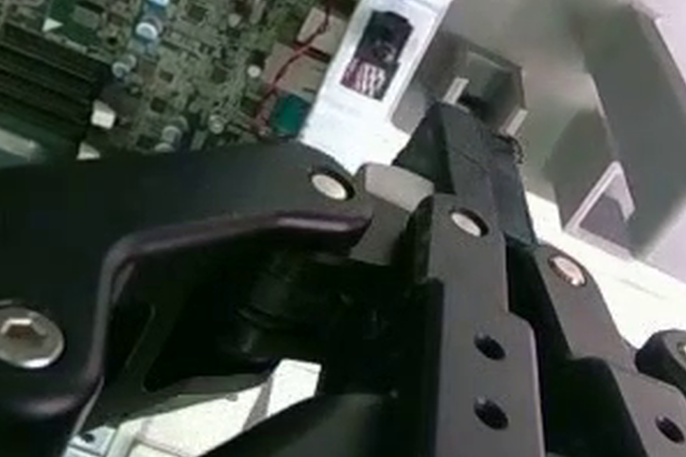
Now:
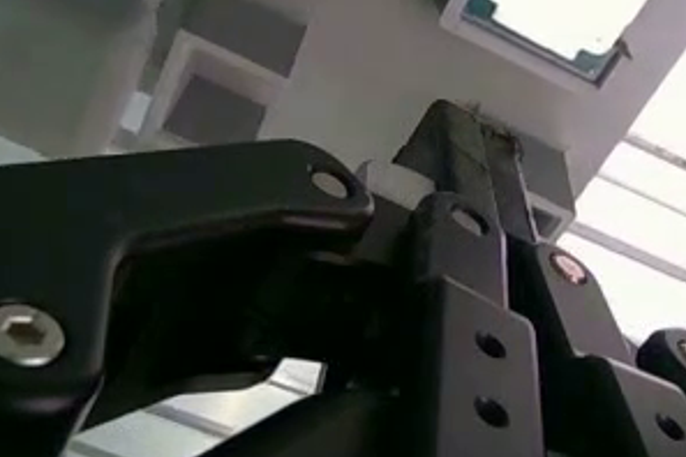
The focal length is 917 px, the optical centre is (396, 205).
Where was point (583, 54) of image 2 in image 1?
out of view
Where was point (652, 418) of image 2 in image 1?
on the gripper
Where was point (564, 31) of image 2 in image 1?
out of view
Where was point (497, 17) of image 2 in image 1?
out of view
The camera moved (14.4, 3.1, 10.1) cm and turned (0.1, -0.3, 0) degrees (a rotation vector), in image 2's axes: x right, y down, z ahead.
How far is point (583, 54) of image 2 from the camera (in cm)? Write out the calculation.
Same point in image 1: out of view, so can't triangulate
Depth by eye ≈ 27.6 cm
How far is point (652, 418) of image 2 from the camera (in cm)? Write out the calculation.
Same point in image 1: it moves with the camera, so can't triangulate
Depth by eye ≈ 9.3 cm
